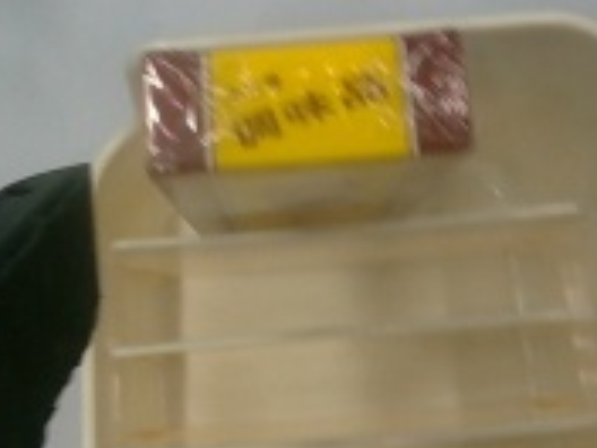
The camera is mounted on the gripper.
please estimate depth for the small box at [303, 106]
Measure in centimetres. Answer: 13.0 centimetres
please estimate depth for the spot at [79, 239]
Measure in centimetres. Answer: 8.9 centimetres
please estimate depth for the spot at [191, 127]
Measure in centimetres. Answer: 12.9 centimetres
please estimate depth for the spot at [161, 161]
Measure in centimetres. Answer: 12.9 centimetres
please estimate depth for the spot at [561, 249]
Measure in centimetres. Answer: 20.1 centimetres
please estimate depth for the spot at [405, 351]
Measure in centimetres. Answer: 24.3 centimetres
